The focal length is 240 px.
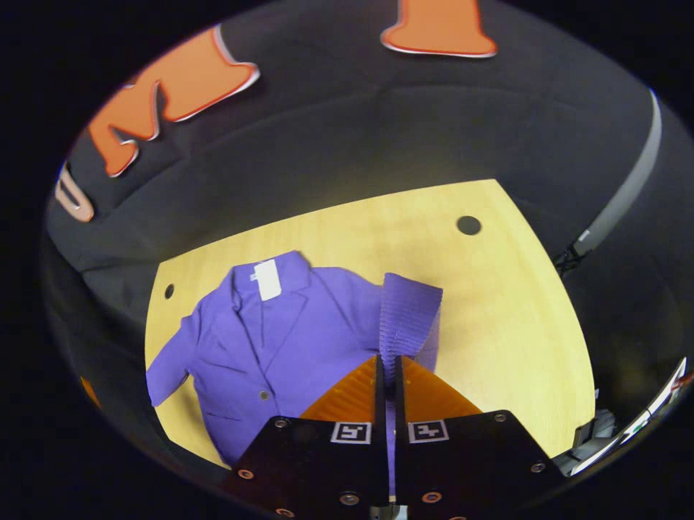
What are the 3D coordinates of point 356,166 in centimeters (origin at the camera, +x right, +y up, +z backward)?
(1.3, 19.8, -40.1)

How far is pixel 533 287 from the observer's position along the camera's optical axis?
0.33m

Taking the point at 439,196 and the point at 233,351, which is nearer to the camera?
the point at 233,351

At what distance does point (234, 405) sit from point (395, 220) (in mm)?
554

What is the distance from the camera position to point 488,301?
34.0 centimetres

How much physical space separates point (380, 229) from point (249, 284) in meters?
0.31

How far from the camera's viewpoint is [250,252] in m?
0.54

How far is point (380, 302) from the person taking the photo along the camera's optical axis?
1.240 feet

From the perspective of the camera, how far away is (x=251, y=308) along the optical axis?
1.458 feet

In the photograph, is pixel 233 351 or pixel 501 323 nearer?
pixel 501 323

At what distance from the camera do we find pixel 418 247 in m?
0.43

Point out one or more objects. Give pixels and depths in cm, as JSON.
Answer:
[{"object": "white tag", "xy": [267, 279], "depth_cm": 46.9}, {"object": "pale wooden table", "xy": [495, 302], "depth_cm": 33.5}]

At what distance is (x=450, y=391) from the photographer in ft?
0.28

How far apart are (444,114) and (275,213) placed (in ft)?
1.39

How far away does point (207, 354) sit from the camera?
38.8cm

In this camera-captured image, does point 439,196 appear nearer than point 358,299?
No

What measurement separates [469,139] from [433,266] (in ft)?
0.94

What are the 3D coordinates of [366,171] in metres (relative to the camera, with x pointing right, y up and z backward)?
(0.034, 0.195, -0.421)
